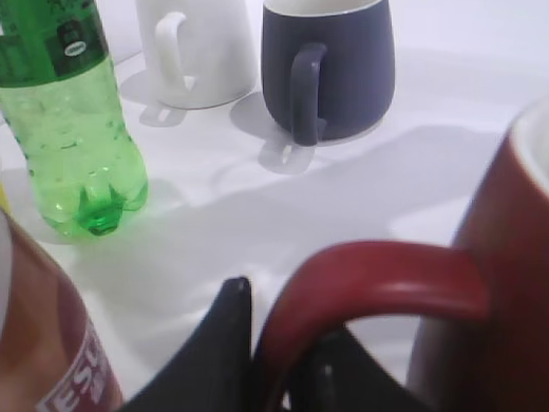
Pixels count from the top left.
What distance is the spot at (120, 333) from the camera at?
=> Approximately 0.233 metres.
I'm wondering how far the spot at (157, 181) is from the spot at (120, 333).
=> Approximately 0.121 metres.
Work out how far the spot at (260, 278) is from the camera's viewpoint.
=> Approximately 0.251 metres.
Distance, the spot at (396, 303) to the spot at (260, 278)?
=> Approximately 0.179 metres.
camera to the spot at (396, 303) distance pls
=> Approximately 0.075 metres.
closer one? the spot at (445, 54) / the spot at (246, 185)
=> The spot at (246, 185).
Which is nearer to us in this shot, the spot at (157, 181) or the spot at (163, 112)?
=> The spot at (157, 181).
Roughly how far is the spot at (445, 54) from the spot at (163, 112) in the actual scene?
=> Approximately 0.243 metres.
